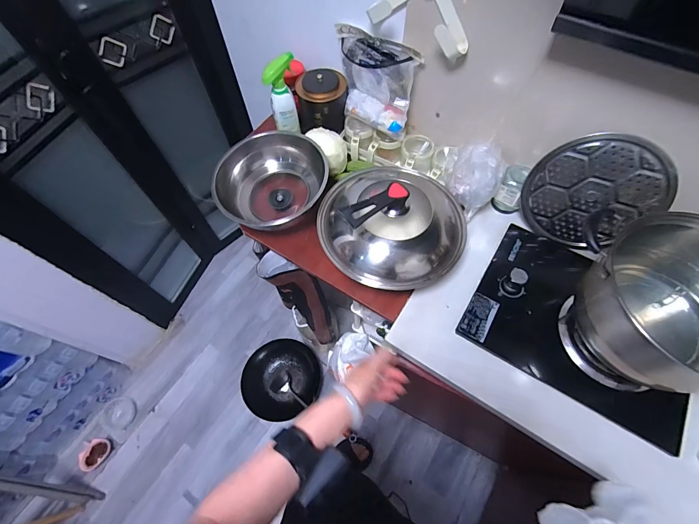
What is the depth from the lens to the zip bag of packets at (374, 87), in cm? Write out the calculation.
Edges: (336, 24), (402, 138)
Physical span parallel to the image plane: about 32.7 cm
Apparent span = sqrt((402 - 336)^2 + (138 - 24)^2) = 132 px
Focal length: about 340 px
Distance = focal length * physical span / apparent span = 340 * 32.7 / 132 = 84.2 cm
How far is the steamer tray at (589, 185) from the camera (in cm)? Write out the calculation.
Edges: (520, 193), (677, 192)
Physical span parallel to the image plane: about 34.1 cm
Apparent span = sqrt((677 - 520)^2 + (193 - 192)^2) = 157 px
Distance = focal length * physical span / apparent span = 340 * 34.1 / 157 = 73.8 cm
